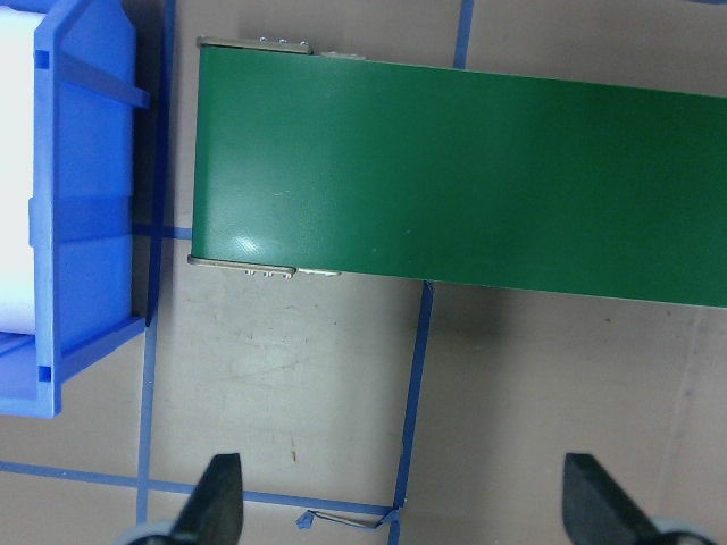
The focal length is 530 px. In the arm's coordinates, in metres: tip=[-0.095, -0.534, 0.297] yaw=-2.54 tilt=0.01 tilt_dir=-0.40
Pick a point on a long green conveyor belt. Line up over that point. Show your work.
Long green conveyor belt: at (339, 165)
Where the gripper would land: (384, 303)
Error right in the picture ≈ -0.033 m
Error up in the picture ≈ 0.113 m
Picture right, in the arm's axes = (cos(yaw), sin(yaw)) = (cos(-2.54), sin(-2.54)) = (-0.824, -0.566)
Picture up, in the arm's axes = (-sin(yaw), cos(yaw)) = (0.566, -0.824)
Move = error right · picture right + error up · picture up = -0.033 · (-0.824, -0.566) + 0.113 · (0.566, -0.824) = (0.091, -0.074) m
New position = tip + move = (-0.095, -0.534) + (0.091, -0.074) = (-0.004, -0.608) m
Distance to move = √(0.091² + (-0.074)²) = 0.117 m
Lined up already (within 0.02 m)? 0.117 ≥ 0.02, so no
